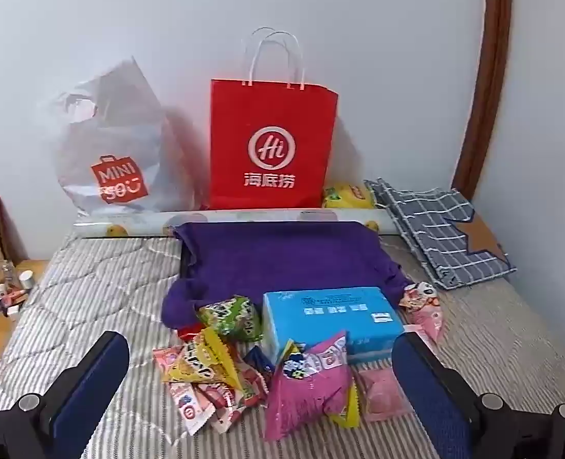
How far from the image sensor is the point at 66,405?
5.7 cm

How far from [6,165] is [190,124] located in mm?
490

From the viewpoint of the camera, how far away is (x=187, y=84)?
0.573 metres

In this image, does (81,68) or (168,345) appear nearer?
(168,345)

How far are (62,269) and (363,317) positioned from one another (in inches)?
18.37

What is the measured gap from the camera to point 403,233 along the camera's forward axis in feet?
2.013

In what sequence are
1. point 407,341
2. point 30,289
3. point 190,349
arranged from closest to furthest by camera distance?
point 407,341, point 190,349, point 30,289

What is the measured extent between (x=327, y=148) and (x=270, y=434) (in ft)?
1.618

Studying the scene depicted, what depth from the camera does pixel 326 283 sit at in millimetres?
483

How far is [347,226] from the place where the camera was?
60.2cm

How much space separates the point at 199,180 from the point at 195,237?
0.207 m

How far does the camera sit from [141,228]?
20.72 inches

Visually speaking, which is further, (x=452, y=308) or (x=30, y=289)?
(x=30, y=289)

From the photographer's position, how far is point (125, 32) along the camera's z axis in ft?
1.579

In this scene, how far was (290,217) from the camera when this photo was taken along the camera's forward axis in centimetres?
59.1

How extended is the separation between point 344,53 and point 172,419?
2.319 ft

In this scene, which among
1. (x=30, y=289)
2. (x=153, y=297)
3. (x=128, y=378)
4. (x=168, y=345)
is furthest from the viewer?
(x=30, y=289)

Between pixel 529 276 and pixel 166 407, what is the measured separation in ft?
2.575

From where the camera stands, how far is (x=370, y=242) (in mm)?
566

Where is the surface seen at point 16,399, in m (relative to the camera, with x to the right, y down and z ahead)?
(-0.297, 0.189, 0.220)

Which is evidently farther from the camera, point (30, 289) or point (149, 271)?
point (30, 289)

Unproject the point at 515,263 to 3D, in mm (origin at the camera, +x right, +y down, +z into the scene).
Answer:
(589, 77, 635)

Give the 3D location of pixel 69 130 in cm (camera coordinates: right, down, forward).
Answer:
(-34.5, -16.8, 41.4)
